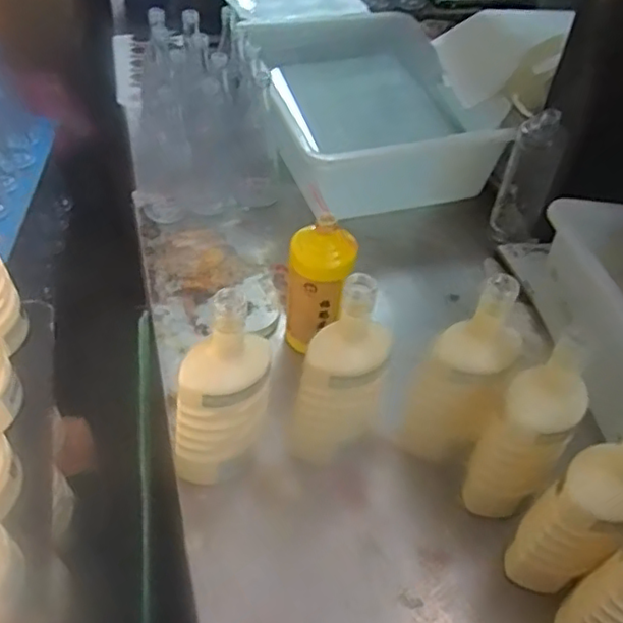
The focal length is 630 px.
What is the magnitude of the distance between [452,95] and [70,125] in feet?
3.944

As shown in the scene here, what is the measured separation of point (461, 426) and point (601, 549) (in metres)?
0.201

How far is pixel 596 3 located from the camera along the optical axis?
2.617 feet

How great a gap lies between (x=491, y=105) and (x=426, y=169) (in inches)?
6.19

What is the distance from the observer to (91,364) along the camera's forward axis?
58.13 inches

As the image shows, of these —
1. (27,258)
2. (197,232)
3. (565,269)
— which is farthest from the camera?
(27,258)

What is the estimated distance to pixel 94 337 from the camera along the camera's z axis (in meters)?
1.461

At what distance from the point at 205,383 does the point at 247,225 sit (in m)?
0.493

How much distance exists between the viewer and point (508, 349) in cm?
62.6

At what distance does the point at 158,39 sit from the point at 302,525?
790 mm

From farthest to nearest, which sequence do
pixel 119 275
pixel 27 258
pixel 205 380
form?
1. pixel 119 275
2. pixel 27 258
3. pixel 205 380

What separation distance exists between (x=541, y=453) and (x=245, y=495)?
1.060 ft

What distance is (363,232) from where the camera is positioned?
40.50 inches

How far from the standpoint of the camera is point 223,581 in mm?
623

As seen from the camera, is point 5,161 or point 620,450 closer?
point 620,450

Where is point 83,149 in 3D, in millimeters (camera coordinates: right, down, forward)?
(-645, -460, 1785)

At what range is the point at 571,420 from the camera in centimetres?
57.7

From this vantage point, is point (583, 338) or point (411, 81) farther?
point (411, 81)

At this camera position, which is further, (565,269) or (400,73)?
(400,73)

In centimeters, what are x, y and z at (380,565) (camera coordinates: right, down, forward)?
(6.9, 25.7, 64.0)

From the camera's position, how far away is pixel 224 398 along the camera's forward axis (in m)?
0.605

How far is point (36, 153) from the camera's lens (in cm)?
120.9

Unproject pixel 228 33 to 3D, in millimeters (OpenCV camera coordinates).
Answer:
(-141, -472, 1067)
